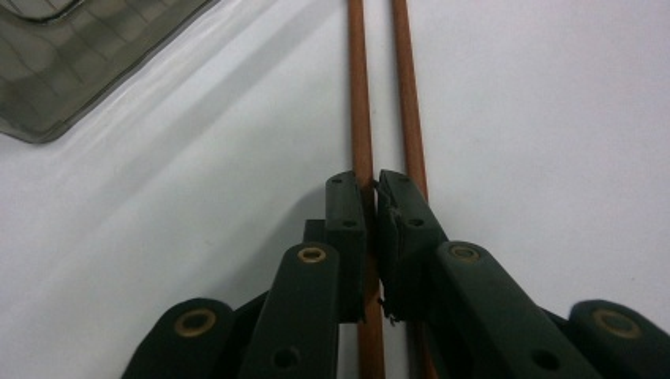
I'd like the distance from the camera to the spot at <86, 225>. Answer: 0.116 m
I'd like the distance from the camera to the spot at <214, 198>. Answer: 0.116 m
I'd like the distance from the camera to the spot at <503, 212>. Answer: 0.111 m
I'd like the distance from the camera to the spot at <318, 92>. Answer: 0.122 m
